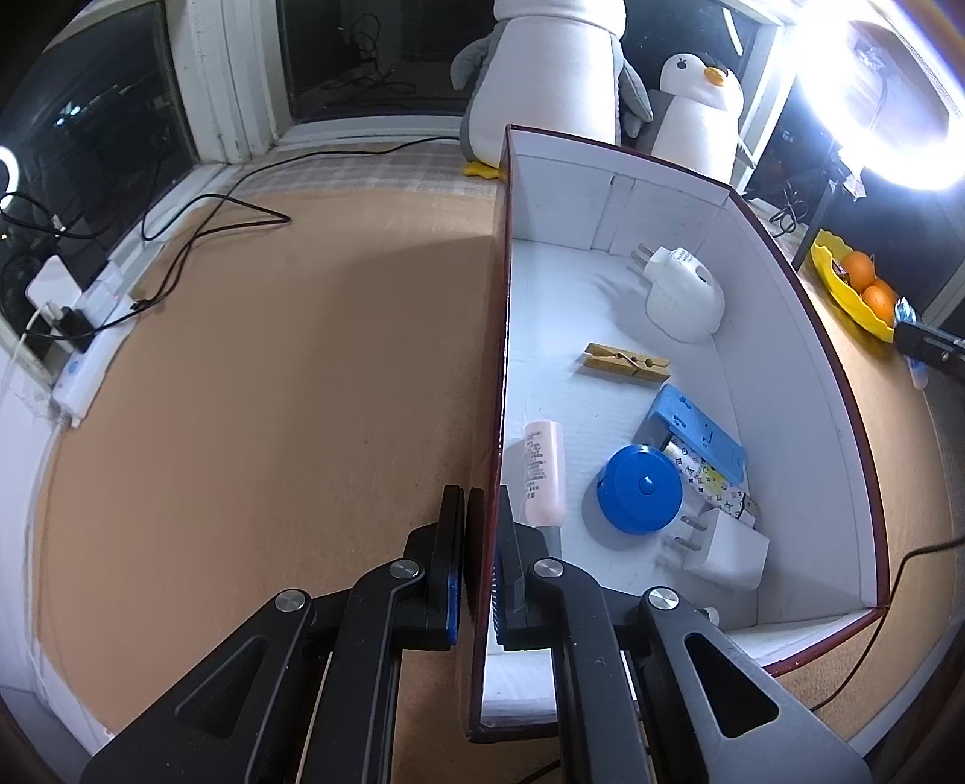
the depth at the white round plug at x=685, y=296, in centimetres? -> Somewhere near 22.1 centimetres.
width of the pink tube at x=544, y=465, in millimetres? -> Roughly 20 millimetres.
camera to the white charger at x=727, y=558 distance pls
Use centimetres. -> Estimated at 15.1 centimetres.
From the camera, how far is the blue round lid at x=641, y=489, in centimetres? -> The depth is 17.8 centimetres.
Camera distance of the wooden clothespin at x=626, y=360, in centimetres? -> 22.3 centimetres from the camera.
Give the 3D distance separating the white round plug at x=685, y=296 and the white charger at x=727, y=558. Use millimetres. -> Roughly 172 millimetres in a straight line.
